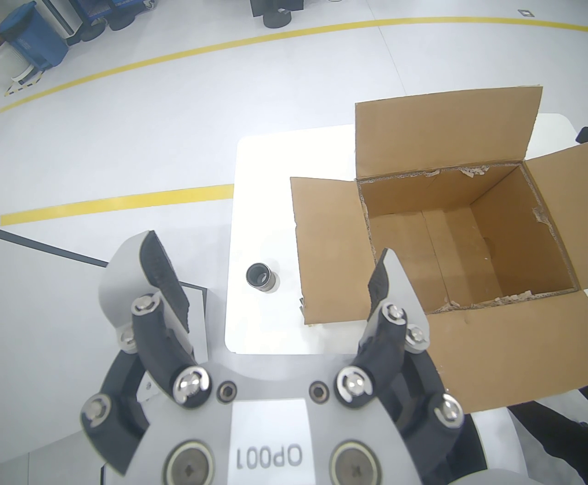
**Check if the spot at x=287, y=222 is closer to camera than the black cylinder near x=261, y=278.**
no

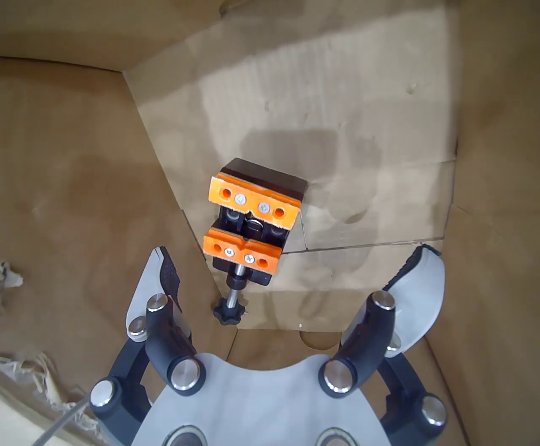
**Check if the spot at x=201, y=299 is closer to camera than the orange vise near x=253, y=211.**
no

